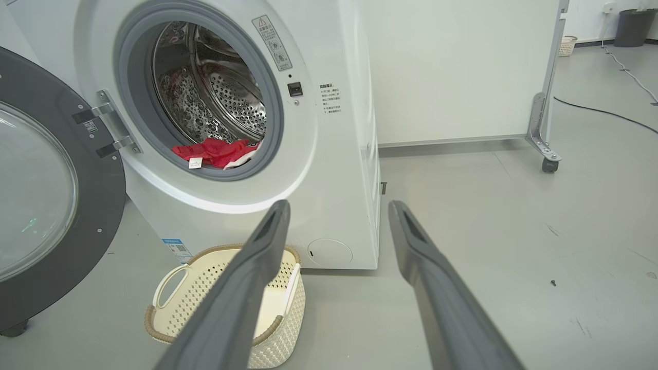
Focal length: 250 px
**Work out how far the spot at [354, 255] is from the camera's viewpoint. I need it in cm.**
54.3 cm

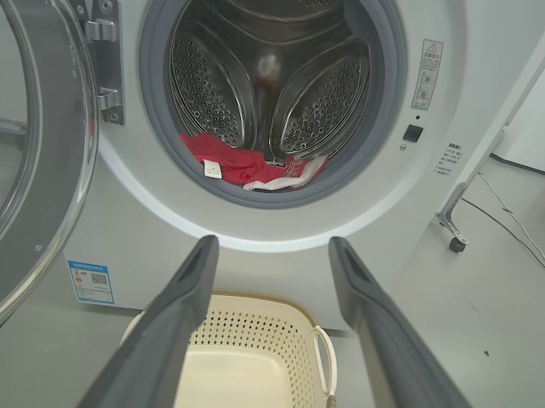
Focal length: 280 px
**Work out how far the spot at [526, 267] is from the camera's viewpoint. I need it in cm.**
97.9 cm

